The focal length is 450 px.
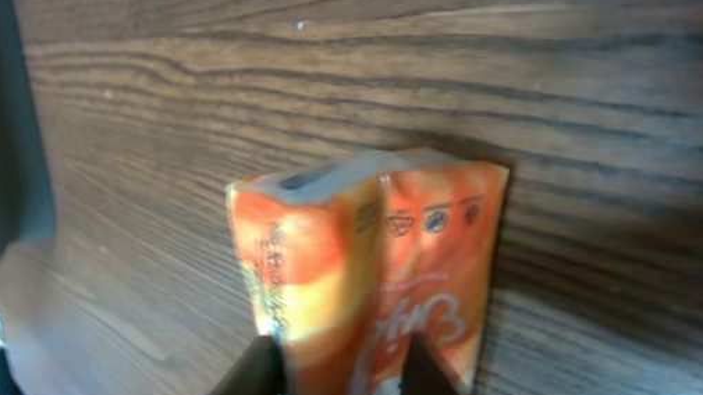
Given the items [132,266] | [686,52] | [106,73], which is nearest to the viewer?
[686,52]

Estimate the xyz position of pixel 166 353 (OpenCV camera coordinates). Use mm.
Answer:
(-101, 86, 241)

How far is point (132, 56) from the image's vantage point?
0.190 metres

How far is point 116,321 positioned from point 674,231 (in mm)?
295

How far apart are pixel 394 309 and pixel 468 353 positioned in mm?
29

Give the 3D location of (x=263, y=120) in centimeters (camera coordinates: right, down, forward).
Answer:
(-2.9, -2.5, 14.6)

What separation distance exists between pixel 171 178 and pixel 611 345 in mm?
168

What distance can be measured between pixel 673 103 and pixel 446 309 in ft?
0.186

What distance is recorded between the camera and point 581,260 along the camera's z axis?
0.095 meters

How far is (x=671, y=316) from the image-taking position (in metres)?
0.087

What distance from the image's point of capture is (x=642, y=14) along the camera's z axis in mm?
79

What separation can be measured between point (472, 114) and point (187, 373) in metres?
0.202

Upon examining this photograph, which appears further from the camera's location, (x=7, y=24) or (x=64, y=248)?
(x=64, y=248)

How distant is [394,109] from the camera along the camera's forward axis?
11.4cm

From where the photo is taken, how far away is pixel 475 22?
0.097m

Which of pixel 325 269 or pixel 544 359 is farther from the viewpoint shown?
pixel 544 359

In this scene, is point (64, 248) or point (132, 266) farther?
point (64, 248)

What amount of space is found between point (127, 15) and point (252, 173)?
95 millimetres

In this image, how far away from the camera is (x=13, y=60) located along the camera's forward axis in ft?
0.882

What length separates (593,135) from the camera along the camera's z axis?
8.8 centimetres

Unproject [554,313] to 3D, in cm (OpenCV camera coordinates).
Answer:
(4.5, 2.6, 10.1)

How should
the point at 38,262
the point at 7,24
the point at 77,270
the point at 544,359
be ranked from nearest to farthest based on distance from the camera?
the point at 544,359, the point at 7,24, the point at 77,270, the point at 38,262

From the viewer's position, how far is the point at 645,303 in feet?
0.292
